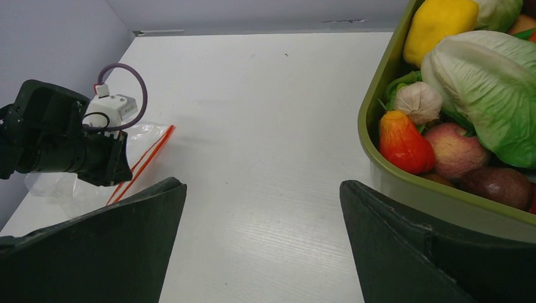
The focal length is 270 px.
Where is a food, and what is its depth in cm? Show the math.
Pixel: (406, 149)
Opposite edges: (381, 118), (423, 171)
Apparent span = √((423 − 381)² + (171 − 118)²) = 68 px
Actual span ≈ 7.2 cm
Depth = focal length × actual span / apparent span = 270 × 7.2 / 68 = 28.6 cm
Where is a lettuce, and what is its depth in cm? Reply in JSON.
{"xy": [479, 65], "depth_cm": 27.7}
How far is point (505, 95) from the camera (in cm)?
26.5
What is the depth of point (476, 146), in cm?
28.7
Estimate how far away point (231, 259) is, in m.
0.439
